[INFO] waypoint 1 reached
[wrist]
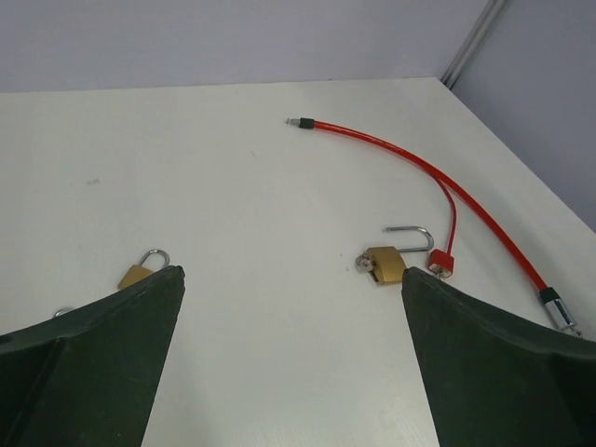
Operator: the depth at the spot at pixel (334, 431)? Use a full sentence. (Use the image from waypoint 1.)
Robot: The spot at pixel (334, 431) appears at a camera distance of 37.1 centimeters.
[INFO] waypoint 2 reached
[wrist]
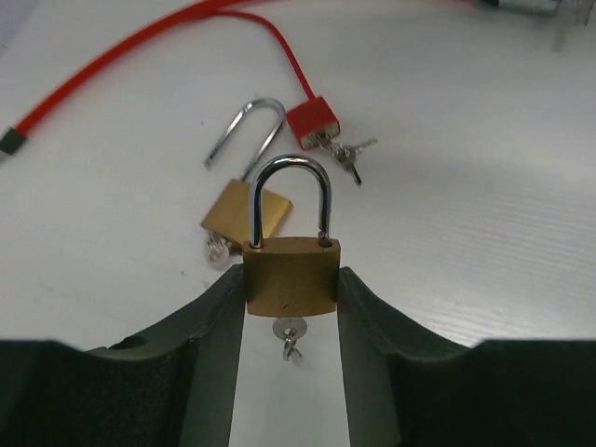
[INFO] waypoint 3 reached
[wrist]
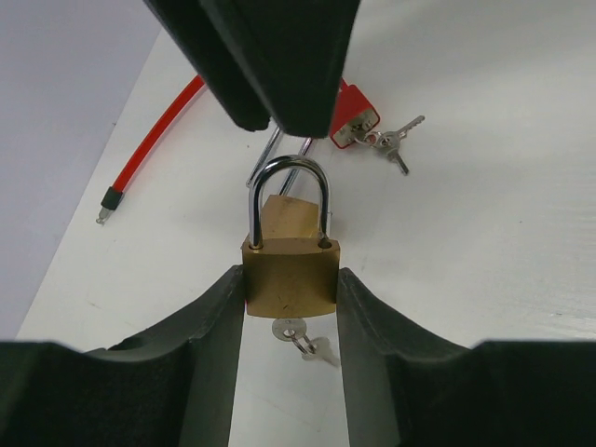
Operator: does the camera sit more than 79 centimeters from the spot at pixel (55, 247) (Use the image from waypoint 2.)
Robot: No.
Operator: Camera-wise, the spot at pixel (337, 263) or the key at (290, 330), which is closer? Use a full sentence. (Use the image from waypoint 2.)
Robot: Of the spot at pixel (337, 263) and the key at (290, 330), the camera is closer to the spot at pixel (337, 263).
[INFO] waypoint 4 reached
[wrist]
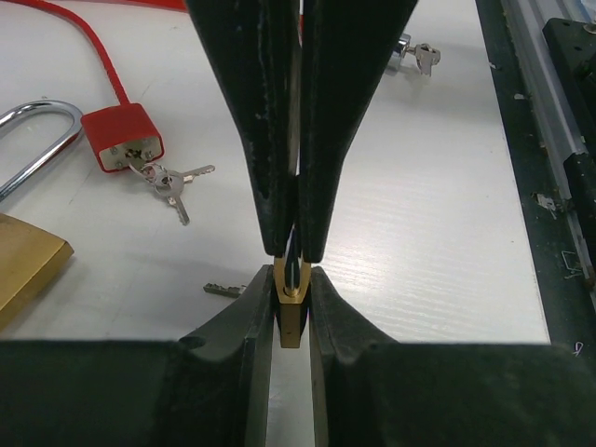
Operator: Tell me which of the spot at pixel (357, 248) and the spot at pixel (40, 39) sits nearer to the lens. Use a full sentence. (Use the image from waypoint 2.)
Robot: Between the spot at pixel (357, 248) and the spot at pixel (40, 39), the lens is nearest to the spot at pixel (357, 248).
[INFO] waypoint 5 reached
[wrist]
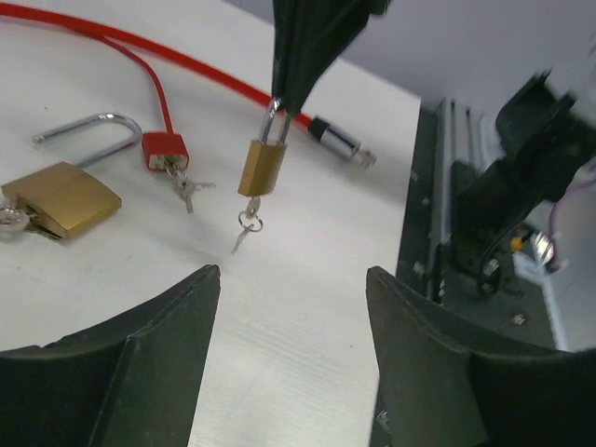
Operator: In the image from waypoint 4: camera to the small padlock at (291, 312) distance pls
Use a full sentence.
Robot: The small padlock at (291, 312) appears at a camera distance of 11.5 centimeters.
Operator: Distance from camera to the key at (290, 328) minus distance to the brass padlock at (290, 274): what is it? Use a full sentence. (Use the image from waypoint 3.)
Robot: The camera's distance to the key at (290, 328) is greater than its distance to the brass padlock at (290, 274) by 2.1 centimeters.
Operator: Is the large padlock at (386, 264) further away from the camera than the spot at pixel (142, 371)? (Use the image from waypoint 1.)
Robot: Yes.
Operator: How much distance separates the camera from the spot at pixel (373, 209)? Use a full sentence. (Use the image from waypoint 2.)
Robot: The spot at pixel (373, 209) is at a depth of 25.4 centimeters.
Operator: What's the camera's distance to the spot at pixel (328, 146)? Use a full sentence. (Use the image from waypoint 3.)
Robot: Seen from the camera, the spot at pixel (328, 146) lies at a depth of 26.0 centimeters.
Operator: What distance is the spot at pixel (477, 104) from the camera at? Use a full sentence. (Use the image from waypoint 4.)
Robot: From the look of it, the spot at pixel (477, 104) is 25.8 centimeters from the camera.
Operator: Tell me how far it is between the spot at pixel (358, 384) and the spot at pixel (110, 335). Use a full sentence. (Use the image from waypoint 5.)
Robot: As the crow flies, the spot at pixel (358, 384) to the spot at pixel (110, 335) is 20.1 centimeters.
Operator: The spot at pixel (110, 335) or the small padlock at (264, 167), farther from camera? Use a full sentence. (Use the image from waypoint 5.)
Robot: Checking the spot at pixel (110, 335) against the small padlock at (264, 167), the farther from the camera turns out to be the small padlock at (264, 167).
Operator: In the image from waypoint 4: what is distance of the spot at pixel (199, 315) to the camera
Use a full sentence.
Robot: Along the camera's viewing axis, the spot at pixel (199, 315) is 15.6 centimeters out.
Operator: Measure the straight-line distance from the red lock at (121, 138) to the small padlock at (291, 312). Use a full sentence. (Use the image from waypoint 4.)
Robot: The straight-line distance between the red lock at (121, 138) and the small padlock at (291, 312) is 13.3 centimeters.
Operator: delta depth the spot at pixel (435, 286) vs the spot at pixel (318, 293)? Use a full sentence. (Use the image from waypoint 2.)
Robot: The depth of the spot at pixel (435, 286) exceeds that of the spot at pixel (318, 293) by 8.3 centimeters.
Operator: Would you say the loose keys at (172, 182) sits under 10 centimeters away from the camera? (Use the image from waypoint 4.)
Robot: No.
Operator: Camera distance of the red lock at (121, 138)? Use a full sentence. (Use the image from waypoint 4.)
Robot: The red lock at (121, 138) has a depth from the camera of 18.3 centimeters.
